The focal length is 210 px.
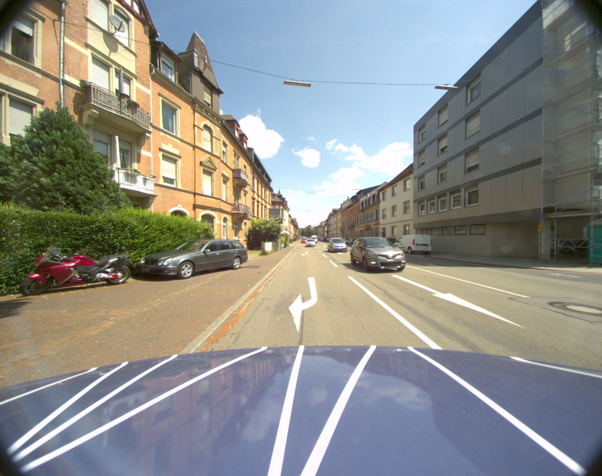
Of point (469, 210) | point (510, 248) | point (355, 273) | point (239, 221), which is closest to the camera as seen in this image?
point (355, 273)

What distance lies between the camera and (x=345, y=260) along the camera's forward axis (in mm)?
15017

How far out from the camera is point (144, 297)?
5.74 meters

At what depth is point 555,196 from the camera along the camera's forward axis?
11.3 m

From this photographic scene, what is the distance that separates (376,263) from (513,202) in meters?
11.2

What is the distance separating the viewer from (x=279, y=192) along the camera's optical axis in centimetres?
5802

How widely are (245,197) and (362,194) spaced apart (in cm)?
3684

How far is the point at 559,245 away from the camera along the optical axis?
41.2 feet

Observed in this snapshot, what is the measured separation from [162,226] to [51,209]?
294 cm

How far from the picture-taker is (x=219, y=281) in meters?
8.07

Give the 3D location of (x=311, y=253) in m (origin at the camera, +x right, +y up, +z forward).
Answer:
(0.95, -1.37, 22.59)

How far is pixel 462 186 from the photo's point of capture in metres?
17.6

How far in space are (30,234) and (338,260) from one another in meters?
13.8

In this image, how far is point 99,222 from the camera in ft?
22.2

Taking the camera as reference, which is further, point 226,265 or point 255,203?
point 255,203

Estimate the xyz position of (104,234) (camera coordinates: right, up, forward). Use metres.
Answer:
(-6.34, 0.18, 6.79)

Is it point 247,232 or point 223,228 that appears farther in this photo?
point 247,232

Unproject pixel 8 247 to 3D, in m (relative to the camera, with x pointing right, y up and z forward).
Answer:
(-7.05, -0.17, 5.07)

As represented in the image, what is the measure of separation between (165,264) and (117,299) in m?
1.75

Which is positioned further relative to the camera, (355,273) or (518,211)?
(518,211)

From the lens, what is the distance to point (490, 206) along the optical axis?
14.8 meters

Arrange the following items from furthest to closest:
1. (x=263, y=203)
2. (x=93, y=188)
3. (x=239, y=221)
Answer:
1. (x=263, y=203)
2. (x=239, y=221)
3. (x=93, y=188)

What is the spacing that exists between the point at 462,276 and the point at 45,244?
13.7m
